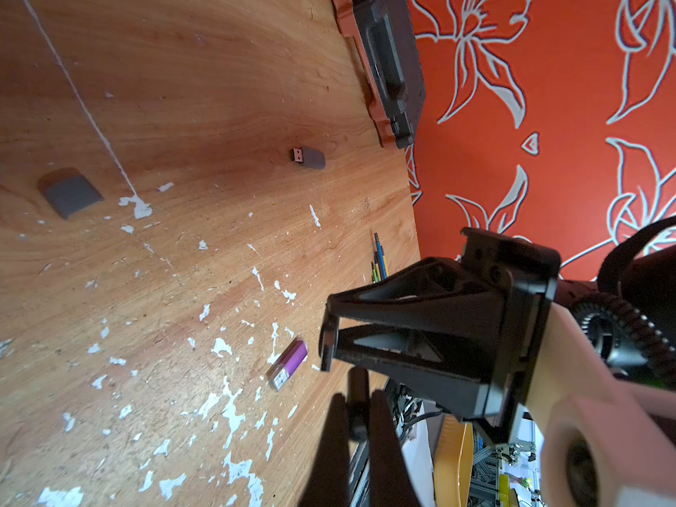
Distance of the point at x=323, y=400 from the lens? ~33.1 centimeters.
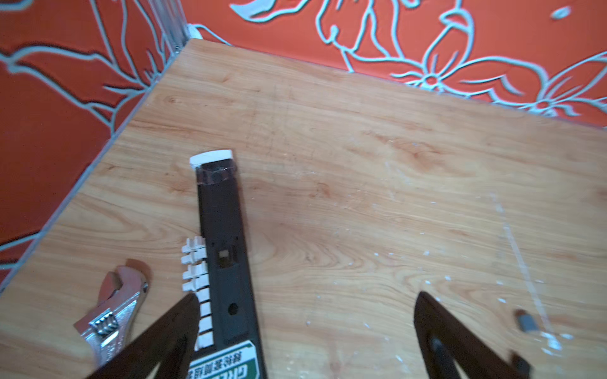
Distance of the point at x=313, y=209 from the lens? ~27.2 centimeters.
